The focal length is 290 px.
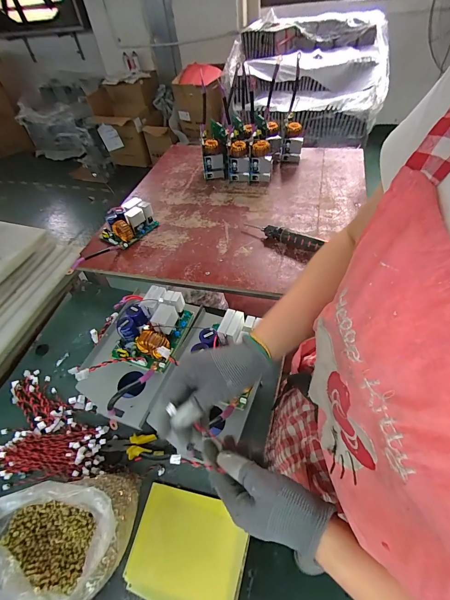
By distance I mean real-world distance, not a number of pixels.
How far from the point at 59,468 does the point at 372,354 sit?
58.3cm

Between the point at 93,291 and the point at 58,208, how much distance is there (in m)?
2.08

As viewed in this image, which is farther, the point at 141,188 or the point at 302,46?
the point at 302,46

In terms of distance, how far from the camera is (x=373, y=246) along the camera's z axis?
0.739 feet

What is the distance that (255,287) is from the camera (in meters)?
0.70

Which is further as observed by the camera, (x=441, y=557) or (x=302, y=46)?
(x=302, y=46)

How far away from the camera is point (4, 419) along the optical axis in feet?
2.01

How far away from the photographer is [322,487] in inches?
13.41

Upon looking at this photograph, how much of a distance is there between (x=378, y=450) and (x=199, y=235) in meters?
0.74

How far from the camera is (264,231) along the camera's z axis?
2.685ft

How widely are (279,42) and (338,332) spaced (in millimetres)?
2624

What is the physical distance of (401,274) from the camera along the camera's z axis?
0.19 m

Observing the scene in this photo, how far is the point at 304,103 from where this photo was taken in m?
1.96

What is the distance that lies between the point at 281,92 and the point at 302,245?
1.87m

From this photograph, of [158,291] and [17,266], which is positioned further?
[17,266]

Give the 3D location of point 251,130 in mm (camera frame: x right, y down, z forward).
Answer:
(94, -602, 1038)

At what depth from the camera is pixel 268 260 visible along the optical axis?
0.76 meters

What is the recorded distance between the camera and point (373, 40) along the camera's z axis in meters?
2.09

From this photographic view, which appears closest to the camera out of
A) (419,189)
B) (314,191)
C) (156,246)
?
(419,189)

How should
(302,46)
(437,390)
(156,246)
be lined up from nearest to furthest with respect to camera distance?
(437,390)
(156,246)
(302,46)

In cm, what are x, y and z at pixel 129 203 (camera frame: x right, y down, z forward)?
(-28.7, -28.8, 87.3)

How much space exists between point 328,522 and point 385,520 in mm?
67

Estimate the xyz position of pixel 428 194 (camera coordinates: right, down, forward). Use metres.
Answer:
(0.131, -0.068, 0.188)
